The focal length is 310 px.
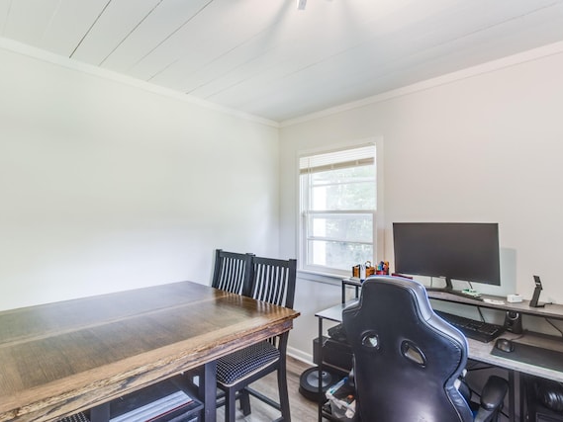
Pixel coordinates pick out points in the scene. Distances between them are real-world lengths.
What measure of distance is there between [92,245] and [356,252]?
2.09m

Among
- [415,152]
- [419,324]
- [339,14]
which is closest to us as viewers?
[419,324]

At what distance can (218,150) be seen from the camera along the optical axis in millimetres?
2890

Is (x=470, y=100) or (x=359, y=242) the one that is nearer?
(x=470, y=100)

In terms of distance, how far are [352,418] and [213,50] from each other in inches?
90.4

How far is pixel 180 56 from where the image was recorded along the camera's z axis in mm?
1998

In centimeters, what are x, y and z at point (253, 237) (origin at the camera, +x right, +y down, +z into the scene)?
(-28, 27, 316)

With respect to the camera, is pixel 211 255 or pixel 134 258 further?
pixel 211 255

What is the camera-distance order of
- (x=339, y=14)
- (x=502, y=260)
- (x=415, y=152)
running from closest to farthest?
(x=339, y=14), (x=502, y=260), (x=415, y=152)

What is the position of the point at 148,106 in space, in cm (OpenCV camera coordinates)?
(-103, -81, 242)

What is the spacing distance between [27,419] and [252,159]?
2570mm

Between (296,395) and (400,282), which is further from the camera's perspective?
(296,395)

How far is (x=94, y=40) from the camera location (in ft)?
5.95

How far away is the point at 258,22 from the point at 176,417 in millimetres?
1950

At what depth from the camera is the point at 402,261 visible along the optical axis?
7.34 feet

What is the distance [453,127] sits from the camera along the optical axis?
7.28 ft

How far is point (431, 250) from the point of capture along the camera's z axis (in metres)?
2.10

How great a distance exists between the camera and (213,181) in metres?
2.84

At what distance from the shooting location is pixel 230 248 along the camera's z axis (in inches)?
116

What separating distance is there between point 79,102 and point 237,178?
1.39 metres

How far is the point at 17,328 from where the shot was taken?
5.00 ft

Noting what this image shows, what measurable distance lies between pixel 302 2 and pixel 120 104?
5.17 ft

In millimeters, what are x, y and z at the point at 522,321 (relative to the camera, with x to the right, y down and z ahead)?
(1489, 684, 1911)
